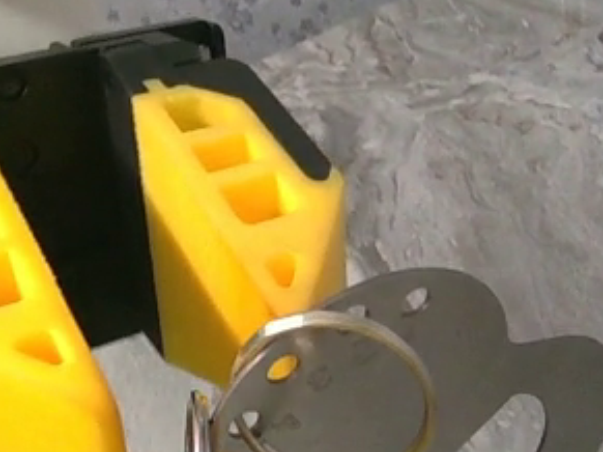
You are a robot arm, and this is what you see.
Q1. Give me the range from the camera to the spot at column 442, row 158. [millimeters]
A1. 606 millimeters.

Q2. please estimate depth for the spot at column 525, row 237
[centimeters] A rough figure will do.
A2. 53 centimeters.

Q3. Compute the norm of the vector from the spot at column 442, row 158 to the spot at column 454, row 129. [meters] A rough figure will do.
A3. 0.03 meters.

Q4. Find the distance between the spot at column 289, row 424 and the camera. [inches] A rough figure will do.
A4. 4 inches.

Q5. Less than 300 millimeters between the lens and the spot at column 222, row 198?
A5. Yes.

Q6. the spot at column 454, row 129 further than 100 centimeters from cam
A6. No.

